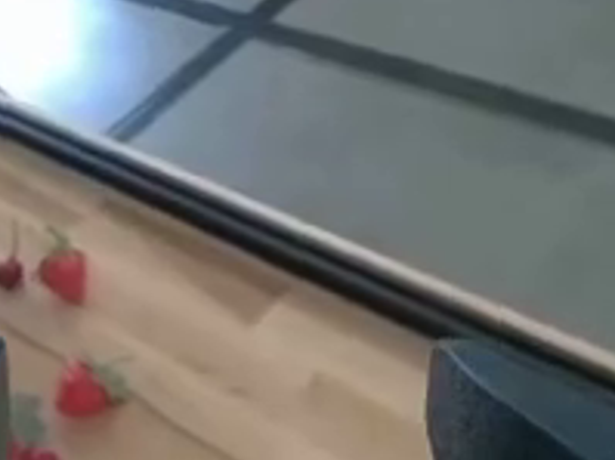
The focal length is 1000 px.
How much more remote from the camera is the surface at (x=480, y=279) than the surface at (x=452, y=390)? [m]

1.69 metres farther.

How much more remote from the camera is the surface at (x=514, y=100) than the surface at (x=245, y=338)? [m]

1.50 metres farther.

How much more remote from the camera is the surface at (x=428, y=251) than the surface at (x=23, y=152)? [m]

1.07 metres farther.

